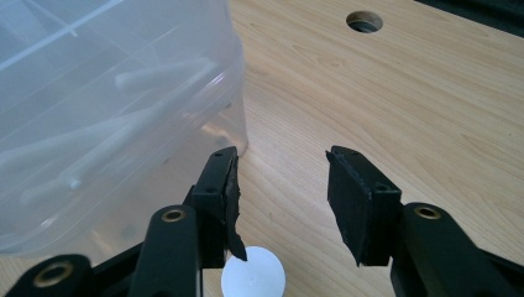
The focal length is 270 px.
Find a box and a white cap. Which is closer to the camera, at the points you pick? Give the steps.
Box: pixel (122, 68), depth ≈ 13.5 cm
White cap: pixel (253, 279), depth ≈ 16.5 cm
Depths: 13.5 < 16.5
Closer: box
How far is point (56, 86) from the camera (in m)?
0.117
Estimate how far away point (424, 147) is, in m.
0.266
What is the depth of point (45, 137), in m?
0.121
